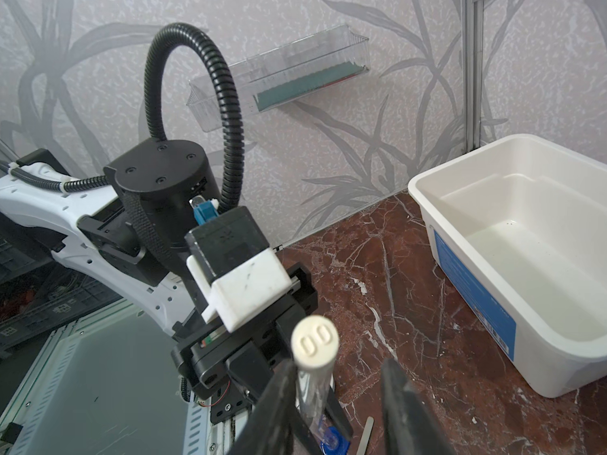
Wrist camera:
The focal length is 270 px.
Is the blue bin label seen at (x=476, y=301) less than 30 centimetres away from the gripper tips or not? No.
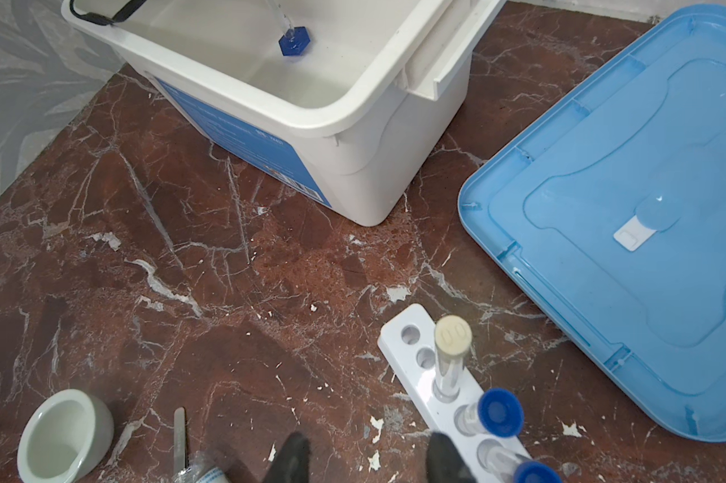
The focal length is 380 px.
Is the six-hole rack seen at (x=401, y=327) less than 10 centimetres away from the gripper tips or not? No.
